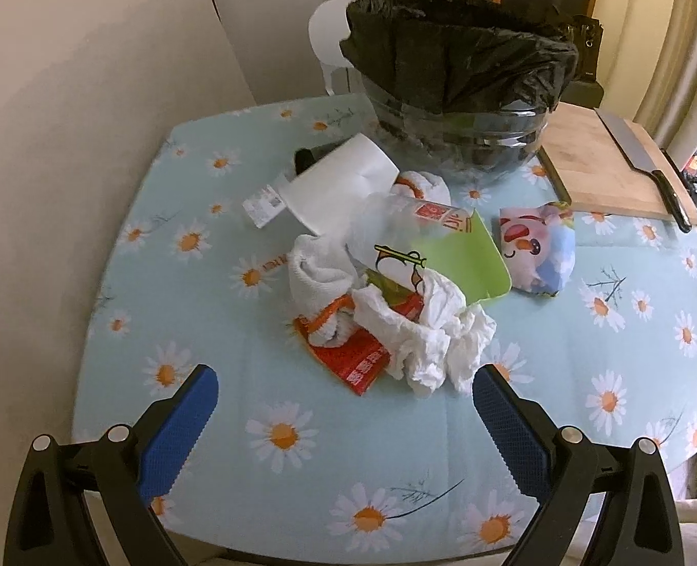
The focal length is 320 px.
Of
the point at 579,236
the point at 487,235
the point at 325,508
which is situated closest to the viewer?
the point at 325,508

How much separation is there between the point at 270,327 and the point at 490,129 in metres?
0.270

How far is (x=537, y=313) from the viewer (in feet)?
0.854

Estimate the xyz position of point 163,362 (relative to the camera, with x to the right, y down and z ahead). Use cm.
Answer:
(-18.4, 8.0, 27.0)

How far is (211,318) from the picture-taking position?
28.8 cm

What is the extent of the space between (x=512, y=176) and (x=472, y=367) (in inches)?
10.10

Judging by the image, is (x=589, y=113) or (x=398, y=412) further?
(x=589, y=113)

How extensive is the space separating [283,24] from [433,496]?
1.478 meters

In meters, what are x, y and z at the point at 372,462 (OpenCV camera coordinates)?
(0.019, 0.140, 0.219)

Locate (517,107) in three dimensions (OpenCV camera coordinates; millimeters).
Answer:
(142, -146, 207)

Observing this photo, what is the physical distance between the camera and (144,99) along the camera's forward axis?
1.345 ft

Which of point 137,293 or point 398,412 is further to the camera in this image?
point 137,293

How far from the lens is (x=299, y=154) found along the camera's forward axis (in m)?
0.322

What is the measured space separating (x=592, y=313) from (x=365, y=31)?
34.5cm

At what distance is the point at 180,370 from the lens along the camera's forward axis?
0.265 metres

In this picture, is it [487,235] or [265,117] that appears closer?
[487,235]

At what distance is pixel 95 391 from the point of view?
0.845ft

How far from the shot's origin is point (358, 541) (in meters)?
0.188

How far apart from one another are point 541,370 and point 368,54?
0.323 metres

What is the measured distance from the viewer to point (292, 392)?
0.822 ft

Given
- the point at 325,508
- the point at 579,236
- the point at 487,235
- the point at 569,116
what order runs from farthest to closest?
the point at 569,116 → the point at 579,236 → the point at 487,235 → the point at 325,508

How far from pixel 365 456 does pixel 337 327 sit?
0.348 ft

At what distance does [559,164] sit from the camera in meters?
0.326
